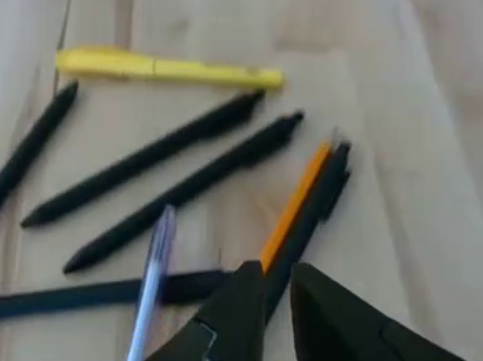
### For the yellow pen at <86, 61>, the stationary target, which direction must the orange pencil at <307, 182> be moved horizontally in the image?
left

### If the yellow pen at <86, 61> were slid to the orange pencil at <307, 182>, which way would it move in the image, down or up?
down

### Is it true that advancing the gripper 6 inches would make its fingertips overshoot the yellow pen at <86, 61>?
no

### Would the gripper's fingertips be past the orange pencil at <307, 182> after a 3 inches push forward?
no

